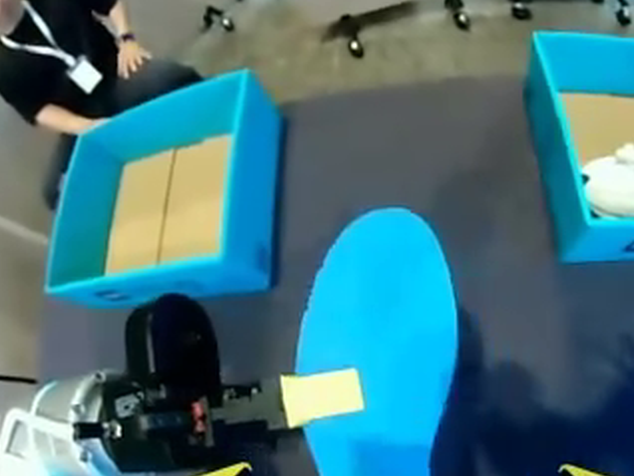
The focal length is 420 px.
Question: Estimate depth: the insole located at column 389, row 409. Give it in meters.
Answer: 0.199 m

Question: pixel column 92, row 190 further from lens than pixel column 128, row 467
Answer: yes

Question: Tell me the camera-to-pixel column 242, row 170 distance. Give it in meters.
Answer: 0.557 m

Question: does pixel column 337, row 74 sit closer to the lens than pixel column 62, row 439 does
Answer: no

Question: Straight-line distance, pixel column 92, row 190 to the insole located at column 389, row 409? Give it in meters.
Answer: 0.724 m

